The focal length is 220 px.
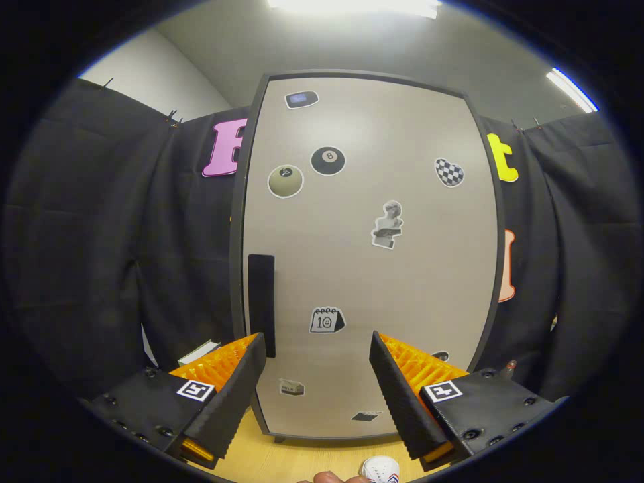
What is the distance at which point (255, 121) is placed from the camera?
272 mm

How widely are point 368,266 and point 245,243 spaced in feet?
0.505

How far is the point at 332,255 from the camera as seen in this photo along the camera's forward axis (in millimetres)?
254

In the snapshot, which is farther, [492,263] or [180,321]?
[180,321]

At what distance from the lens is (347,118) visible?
259 millimetres

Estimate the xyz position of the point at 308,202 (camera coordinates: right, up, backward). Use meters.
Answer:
(-0.016, 0.054, -0.258)

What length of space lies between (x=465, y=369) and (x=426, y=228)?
10.84 inches

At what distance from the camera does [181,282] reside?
0.696m

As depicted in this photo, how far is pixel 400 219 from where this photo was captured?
9.78 inches

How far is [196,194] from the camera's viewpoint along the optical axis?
736mm

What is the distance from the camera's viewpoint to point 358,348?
0.825 feet

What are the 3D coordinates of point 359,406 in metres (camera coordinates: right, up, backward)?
(0.061, -0.307, -0.257)

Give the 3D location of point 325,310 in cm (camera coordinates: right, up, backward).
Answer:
(0.4, -9.5, -25.4)

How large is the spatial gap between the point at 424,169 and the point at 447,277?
0.160 m

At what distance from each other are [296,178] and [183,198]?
71.2 centimetres

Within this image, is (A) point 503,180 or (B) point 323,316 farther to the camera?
(A) point 503,180

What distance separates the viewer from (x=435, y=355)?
0.801 ft

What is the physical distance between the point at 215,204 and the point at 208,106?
1021mm

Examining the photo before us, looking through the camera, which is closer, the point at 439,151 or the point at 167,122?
the point at 439,151

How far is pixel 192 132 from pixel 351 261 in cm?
105.0

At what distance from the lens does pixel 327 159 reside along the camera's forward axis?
0.258 m
